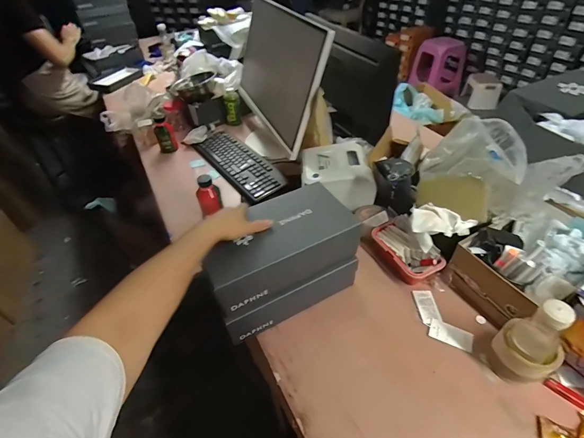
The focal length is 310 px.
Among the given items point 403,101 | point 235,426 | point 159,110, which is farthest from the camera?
point 403,101

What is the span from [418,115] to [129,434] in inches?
80.56

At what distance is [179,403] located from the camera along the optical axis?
46.61 inches

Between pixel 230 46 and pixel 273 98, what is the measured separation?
20.06 inches

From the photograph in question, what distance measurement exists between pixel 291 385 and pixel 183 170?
2.747 feet

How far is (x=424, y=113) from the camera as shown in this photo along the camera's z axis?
185.6cm

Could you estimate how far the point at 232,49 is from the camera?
57.91 inches

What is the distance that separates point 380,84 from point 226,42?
2.899 feet

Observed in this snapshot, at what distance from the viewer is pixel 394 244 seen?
74.9 cm

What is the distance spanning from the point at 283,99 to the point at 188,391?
117.6cm

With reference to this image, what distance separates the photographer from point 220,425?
1149 millimetres

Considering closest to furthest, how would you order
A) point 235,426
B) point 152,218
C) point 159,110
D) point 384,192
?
point 384,192 < point 235,426 < point 159,110 < point 152,218

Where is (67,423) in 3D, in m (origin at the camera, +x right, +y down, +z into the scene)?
(-0.161, 0.147, 0.225)

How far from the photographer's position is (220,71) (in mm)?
1388

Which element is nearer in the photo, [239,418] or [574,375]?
[574,375]

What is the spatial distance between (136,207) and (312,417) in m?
1.437

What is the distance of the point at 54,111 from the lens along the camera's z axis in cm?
154.6

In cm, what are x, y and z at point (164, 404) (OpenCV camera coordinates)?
(-48.0, 69.5, 117.1)

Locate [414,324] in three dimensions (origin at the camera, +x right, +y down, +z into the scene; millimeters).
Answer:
(252, 217, 645)

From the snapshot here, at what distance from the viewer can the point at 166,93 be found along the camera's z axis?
1.315m

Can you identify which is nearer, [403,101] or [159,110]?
[159,110]

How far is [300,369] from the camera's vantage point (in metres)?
0.598
